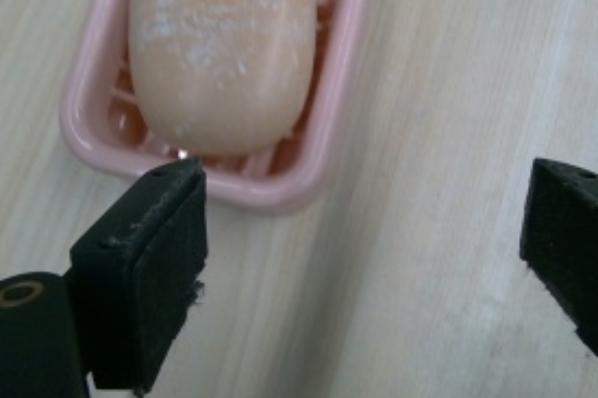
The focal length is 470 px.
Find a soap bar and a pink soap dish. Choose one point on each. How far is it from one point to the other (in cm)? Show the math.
Soap bar: pixel (222, 11), depth ≈ 13.6 cm
Pink soap dish: pixel (270, 179), depth ≈ 14.1 cm
Offset across the image ≈ 5.0 cm
Depth offset = 14.1 - 13.6 = 0.5 cm
Straight-line distance = sqrt(offset across the image^2 + depth offset^2) = sqrt(5.0^2 + 0.5^2) = 5.0 cm
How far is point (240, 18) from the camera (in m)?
0.136
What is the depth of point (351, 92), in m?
0.178
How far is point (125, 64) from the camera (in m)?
0.160
